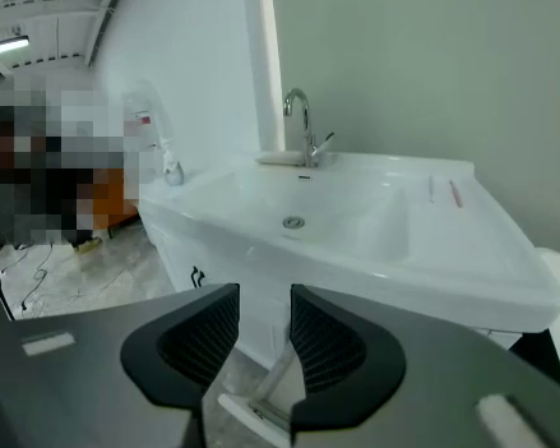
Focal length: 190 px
farther one between the spot at pixel (102, 89) and the basin at (365, 216): The spot at pixel (102, 89).
the spot at pixel (333, 166) distance from viewpoint: 0.615 meters.
straight-line distance the basin at (365, 216) to the spot at pixel (208, 204): 0.504 meters.
estimated 3D distance, the spot at pixel (102, 89) to the spot at pixel (352, 267): 3.811 meters.
